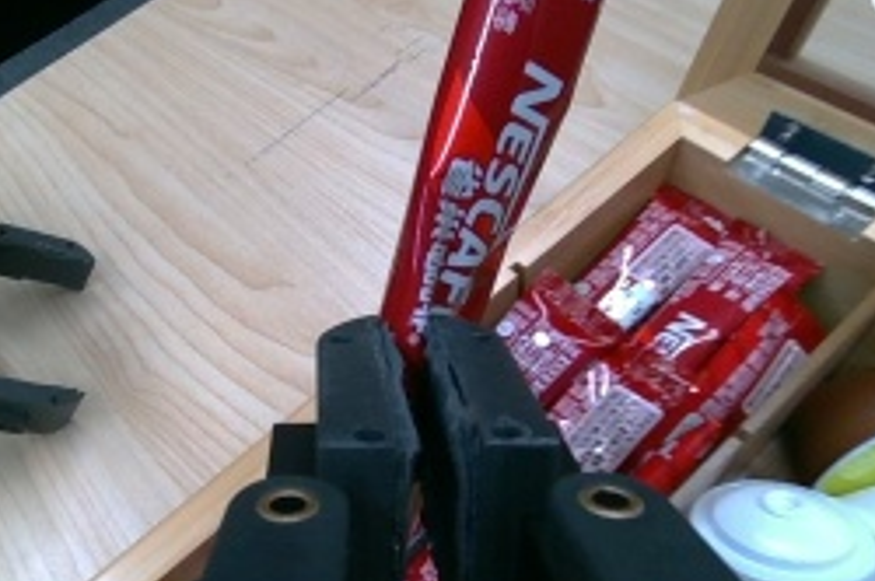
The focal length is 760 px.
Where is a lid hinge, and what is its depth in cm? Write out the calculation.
Pixel: (817, 169)
Edges: (799, 207), (833, 138)
Span in pixels = sqrt((833 - 799)**2 + (207 - 138)**2) = 77 px
True span ~ 2.0 cm
Depth = focal length * true span / span in pixels = 760 * 2.0 / 77 = 19.7 cm
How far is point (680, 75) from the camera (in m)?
0.34
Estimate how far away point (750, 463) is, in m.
0.22
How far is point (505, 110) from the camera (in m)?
0.10
